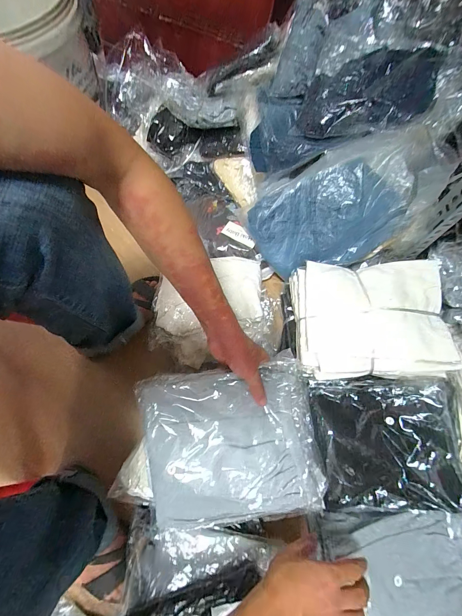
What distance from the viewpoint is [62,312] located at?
1.080 ft

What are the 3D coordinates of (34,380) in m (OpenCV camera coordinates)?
(-0.483, 0.175, 0.659)

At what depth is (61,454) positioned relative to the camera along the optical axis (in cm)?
62.7

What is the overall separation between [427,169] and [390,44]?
27.5cm

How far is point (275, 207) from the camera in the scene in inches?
23.75

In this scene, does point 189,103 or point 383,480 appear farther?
point 189,103

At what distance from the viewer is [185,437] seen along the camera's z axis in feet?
1.41

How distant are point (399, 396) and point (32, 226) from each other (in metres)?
0.59

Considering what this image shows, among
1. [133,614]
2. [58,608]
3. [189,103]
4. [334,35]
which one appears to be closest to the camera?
[133,614]

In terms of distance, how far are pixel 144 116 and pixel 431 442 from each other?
95.8 cm

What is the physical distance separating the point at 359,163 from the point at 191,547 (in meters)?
0.74

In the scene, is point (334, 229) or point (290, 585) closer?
point (290, 585)

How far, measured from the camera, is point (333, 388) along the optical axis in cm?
55.1

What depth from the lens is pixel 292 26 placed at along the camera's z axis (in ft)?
1.91

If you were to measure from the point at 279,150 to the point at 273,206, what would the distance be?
112 mm

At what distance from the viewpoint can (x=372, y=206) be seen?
56.3 cm

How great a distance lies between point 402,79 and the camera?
0.51 m

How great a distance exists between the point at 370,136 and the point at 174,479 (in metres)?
0.69

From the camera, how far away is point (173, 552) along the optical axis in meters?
0.46

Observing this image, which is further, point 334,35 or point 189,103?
point 189,103

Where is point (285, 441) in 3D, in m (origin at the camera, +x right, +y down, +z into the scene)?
(0.082, 0.207, 0.444)

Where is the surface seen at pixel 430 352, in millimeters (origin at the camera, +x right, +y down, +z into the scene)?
(339, 74, 500)

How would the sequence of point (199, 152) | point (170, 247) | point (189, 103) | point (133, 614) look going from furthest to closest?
point (199, 152) → point (189, 103) → point (133, 614) → point (170, 247)
